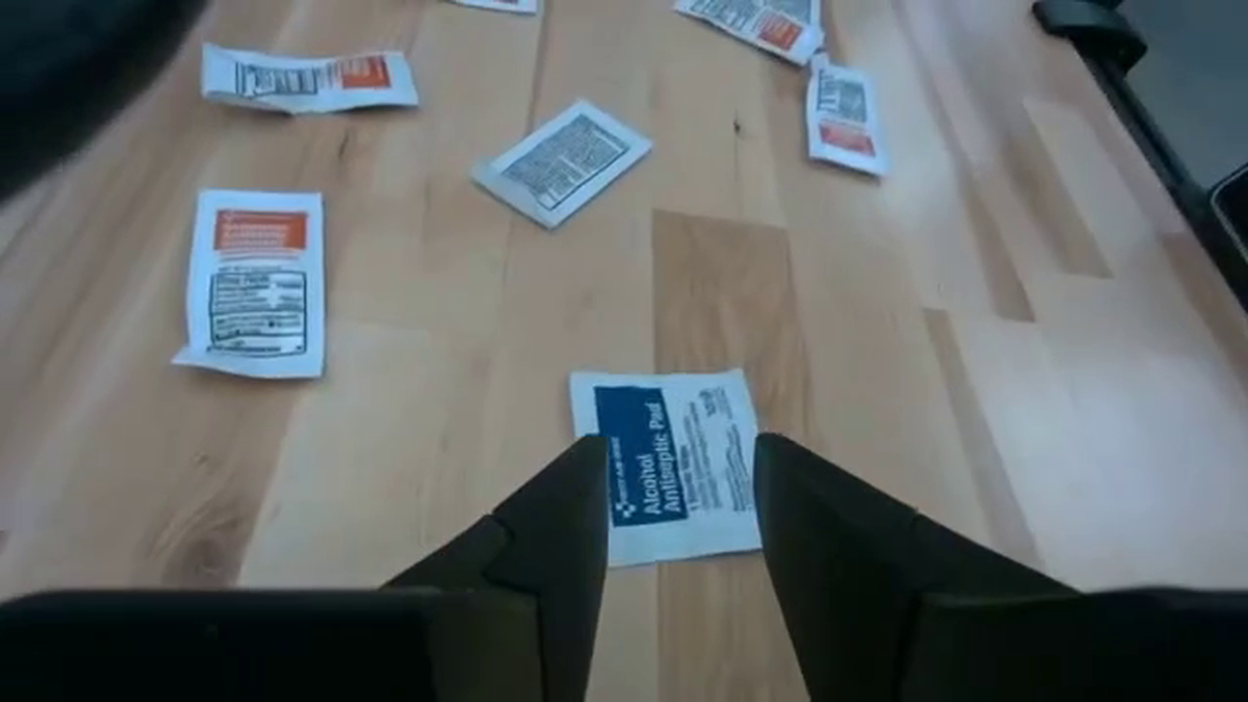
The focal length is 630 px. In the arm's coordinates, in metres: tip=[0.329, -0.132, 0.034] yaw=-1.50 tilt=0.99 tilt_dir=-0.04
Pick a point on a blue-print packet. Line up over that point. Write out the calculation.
Blue-print packet: pixel (673, 467)
Going straight down, the gripper lands at: (642, 551)
Error right in the image ~ 0.009 m
Error up in the image ~ 0.021 m
Image right, in the arm's axes = (cos(yaw), sin(yaw)) = (cos(-1.50), sin(-1.50)) = (0.071, -0.997)
Image up, in the arm's axes = (-sin(yaw), cos(yaw)) = (0.997, 0.071)
Move = error right * image right + error up * image up = 0.009 * (0.071, -0.997) + 0.021 * (0.997, 0.071) = (0.022, -0.007) m
Goal = tip + move = (0.329, -0.132) + (0.022, -0.007) = (0.351, -0.139) m
Length of the move = sqrt(0.022**2 + (-0.007)**2) = 0.023 m
Already lined up (within 0.02 m)? 0.023 >= 0.02, so no
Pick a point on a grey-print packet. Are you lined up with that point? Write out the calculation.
Grey-print packet: pixel (564, 160)
Going straight down, the gripper lands at: (642, 551)
Error right in the image ~ -0.025 m
Error up in the image ~ 0.124 m
Image right, in the arm's axes = (cos(yaw), sin(yaw)) = (cos(-1.50), sin(-1.50)) = (0.071, -0.997)
Image up, in the arm's axes = (-sin(yaw), cos(yaw)) = (0.997, 0.071)
Move = error right * image right + error up * image up = -0.025 * (0.071, -0.997) + 0.124 * (0.997, 0.071) = (0.122, 0.034) m
Goal = tip + move = (0.329, -0.132) + (0.122, 0.034) = (0.451, -0.098) m
Length of the move = sqrt(0.122**2 + 0.034**2) = 0.127 m
Lined up (within 0.02 m)? 0.127 >= 0.02, so no
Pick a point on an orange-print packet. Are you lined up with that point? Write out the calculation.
Orange-print packet: pixel (254, 281)
Going straight down, the gripper lands at: (642, 551)
Error right in the image ~ -0.102 m
Error up in the image ~ 0.061 m
Image right, in the arm's axes = (cos(yaw), sin(yaw)) = (cos(-1.50), sin(-1.50)) = (0.071, -0.997)
Image up, in the arm's axes = (-sin(yaw), cos(yaw)) = (0.997, 0.071)
Move = error right * image right + error up * image up = -0.102 * (0.071, -0.997) + 0.061 * (0.997, 0.071) = (0.054, 0.106) m
Goal = tip + move = (0.329, -0.132) + (0.054, 0.106) = (0.383, -0.026) m
Length of the move = sqrt(0.054**2 + 0.106**2) = 0.119 m
Lined up (within 0.02 m)? 0.119 >= 0.02, so no
